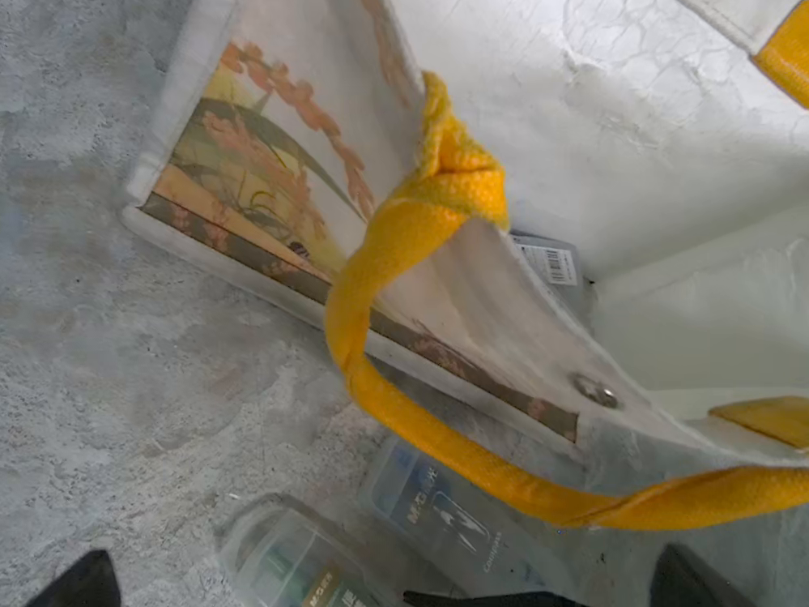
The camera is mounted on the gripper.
**If the image is split into two equal columns numbered 0 and 1 from the right, which holds the canvas bag near (x=712, y=134), column 1 or column 0?**
Column 0

**Pulling the canvas bag near (x=712, y=134) to centre it in the picture: is the trailing edge its right or left side?**
Right

